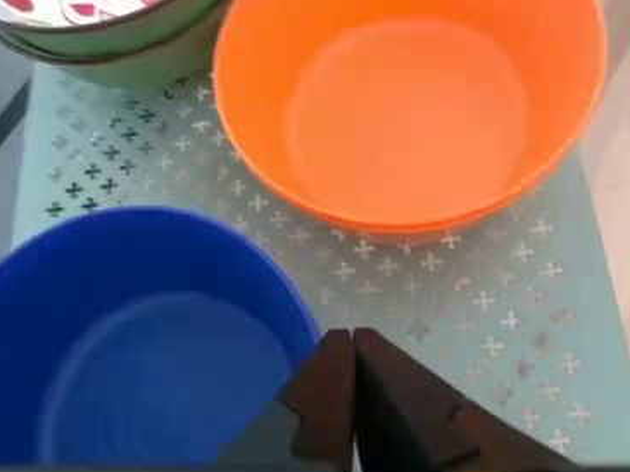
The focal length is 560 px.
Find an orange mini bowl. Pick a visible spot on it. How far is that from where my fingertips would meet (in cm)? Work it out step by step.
Where the fingertips would meet: at (356, 360), depth: about 11.0 cm
Orange mini bowl: at (413, 56), depth: about 22.2 cm
Forward = object depth - fingertip depth = 22.2 - 11.0 = 11.2 cm
Right of the fingertips: about 3.3 cm
Down from the fingertips: about -10.1 cm
Total distance = sqrt(forward^2 + right^2 + down^2) = sqrt(11.2^2 + 3.3^2 + (-10.1)^2) = 15.4 cm
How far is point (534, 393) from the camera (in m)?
0.19
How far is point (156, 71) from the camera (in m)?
0.23
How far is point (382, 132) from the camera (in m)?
0.22
